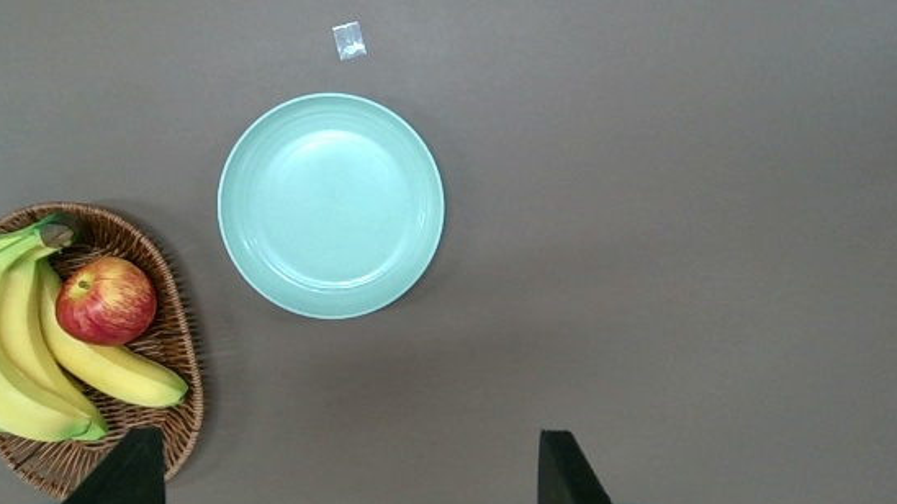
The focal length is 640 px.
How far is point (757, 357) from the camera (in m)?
0.584
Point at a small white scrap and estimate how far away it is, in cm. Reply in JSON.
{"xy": [351, 41], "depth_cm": 56.2}
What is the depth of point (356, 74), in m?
0.565
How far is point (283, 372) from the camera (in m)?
0.594
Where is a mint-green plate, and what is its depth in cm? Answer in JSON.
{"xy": [329, 205], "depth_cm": 57.0}
